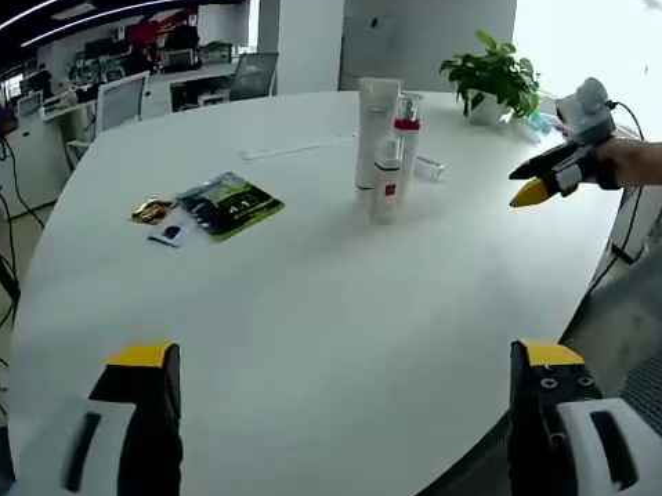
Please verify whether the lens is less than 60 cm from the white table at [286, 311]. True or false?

True

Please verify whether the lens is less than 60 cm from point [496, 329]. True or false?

True

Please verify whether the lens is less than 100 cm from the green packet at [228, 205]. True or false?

True

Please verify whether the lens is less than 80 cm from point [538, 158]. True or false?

True

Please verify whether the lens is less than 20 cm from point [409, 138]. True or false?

False

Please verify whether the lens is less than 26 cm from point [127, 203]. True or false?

False

